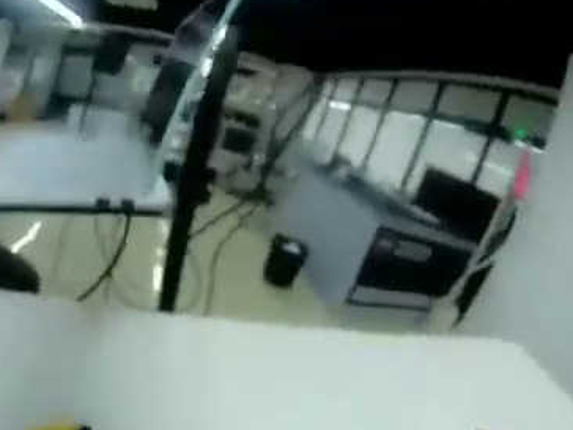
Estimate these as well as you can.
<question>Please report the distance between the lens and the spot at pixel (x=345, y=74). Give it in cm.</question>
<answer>I'd estimate 598.2 centimetres.</answer>
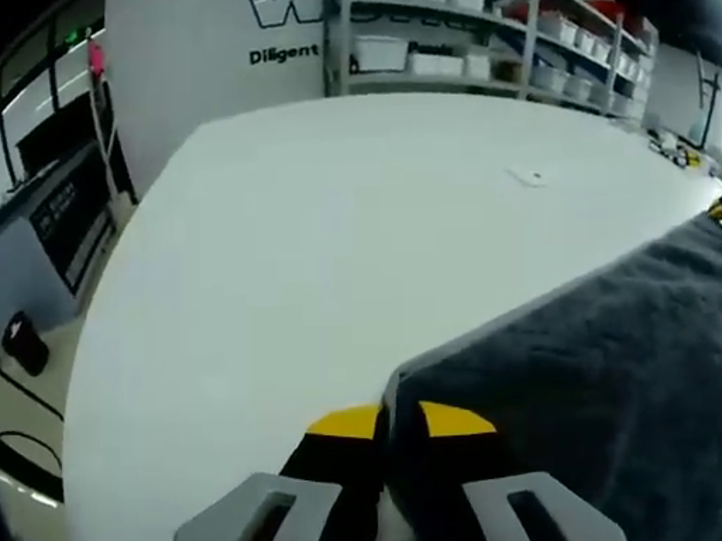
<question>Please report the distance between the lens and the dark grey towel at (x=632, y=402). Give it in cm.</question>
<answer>I'd estimate 8.9 centimetres.</answer>
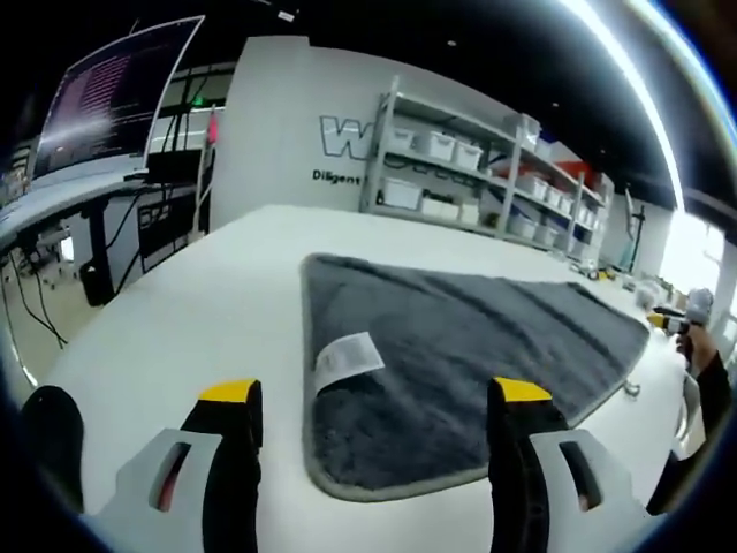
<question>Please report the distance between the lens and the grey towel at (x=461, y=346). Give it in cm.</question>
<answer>I'd estimate 21.1 centimetres.</answer>
